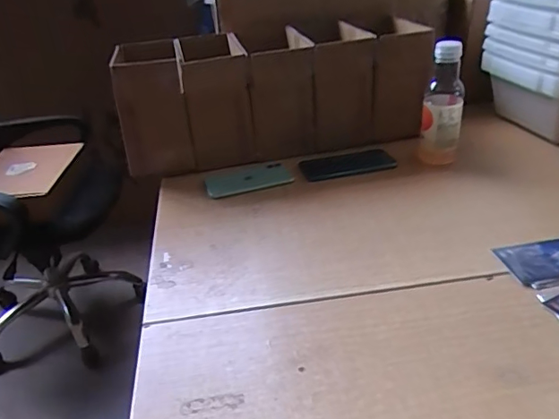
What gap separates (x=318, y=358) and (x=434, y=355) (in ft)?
0.377

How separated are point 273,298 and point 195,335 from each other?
10.2 cm

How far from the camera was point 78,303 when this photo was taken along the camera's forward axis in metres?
1.679

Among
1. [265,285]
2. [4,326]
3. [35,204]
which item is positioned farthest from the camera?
[4,326]

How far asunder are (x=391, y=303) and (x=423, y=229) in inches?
6.32

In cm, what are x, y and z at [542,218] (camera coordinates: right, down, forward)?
(37.4, 1.2, 72.4)

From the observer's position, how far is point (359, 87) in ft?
2.897

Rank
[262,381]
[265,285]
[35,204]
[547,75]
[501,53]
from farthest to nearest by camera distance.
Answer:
[35,204] > [501,53] > [547,75] > [265,285] > [262,381]

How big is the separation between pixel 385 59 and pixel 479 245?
0.381 meters

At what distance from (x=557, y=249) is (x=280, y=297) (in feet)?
1.140

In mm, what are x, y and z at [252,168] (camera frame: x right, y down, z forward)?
(-48, -72, 886)

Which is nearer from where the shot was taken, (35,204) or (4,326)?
(35,204)

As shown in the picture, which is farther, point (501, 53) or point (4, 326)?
point (4, 326)

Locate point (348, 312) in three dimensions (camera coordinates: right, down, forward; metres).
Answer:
(0.077, 0.116, 0.568)

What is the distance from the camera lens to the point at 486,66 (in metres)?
0.987

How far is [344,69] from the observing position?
2.851ft

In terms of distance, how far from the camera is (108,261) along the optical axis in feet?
6.286

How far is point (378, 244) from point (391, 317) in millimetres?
134

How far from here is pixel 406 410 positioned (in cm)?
45.4

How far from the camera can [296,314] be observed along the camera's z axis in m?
0.572

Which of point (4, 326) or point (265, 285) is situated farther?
point (4, 326)

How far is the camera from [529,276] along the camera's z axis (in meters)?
0.598

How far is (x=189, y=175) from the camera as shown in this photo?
88.7 centimetres
